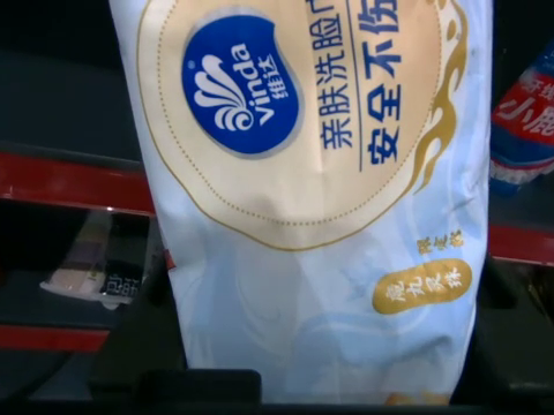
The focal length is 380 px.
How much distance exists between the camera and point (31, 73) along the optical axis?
0.379m

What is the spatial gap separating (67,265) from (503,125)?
2.283 feet

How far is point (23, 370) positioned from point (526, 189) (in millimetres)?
1123

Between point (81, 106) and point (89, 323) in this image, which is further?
point (89, 323)

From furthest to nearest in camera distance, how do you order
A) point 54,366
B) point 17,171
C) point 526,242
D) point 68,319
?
1. point 54,366
2. point 68,319
3. point 526,242
4. point 17,171

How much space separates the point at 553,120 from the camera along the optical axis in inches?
14.85

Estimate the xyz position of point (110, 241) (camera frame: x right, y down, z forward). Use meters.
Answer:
(-0.297, 0.061, 0.682)

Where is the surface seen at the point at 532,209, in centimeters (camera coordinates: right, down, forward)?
(30.7, 0.2, 44.8)

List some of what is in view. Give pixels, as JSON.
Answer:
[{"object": "bag", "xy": [311, 208]}]

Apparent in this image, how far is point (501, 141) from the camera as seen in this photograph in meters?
0.404

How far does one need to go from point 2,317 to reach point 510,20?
800mm

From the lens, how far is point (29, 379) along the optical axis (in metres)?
0.927

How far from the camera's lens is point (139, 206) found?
0.348m

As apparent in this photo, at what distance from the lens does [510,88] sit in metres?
0.367

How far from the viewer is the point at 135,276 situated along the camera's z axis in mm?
663

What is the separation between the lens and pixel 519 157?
408 millimetres

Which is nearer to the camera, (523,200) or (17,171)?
(17,171)

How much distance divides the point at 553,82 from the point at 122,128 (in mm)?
408
